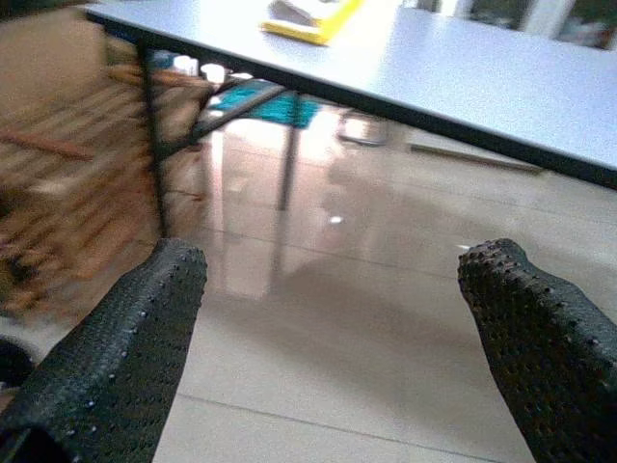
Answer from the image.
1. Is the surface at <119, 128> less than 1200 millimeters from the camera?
yes
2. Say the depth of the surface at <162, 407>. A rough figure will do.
approximately 76 millimeters
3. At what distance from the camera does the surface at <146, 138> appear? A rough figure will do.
approximately 823 millimeters
